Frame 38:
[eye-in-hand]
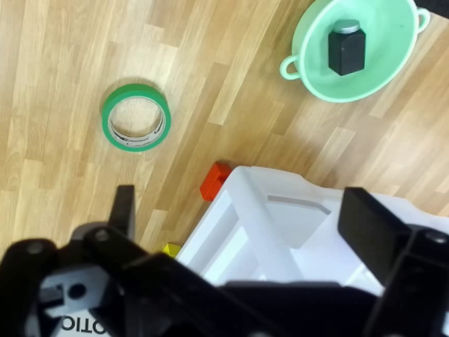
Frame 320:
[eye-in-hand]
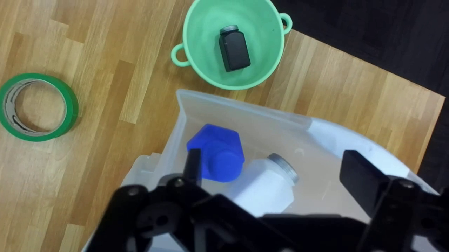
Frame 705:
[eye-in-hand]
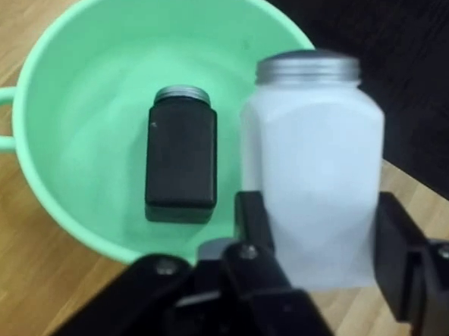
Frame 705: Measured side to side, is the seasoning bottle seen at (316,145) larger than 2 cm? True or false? True.
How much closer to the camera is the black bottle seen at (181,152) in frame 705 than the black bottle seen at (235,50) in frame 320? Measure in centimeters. 13 cm.
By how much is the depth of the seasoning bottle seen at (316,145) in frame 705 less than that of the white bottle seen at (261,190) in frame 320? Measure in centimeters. 4 cm.
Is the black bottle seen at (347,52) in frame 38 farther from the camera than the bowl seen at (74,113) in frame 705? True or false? True.
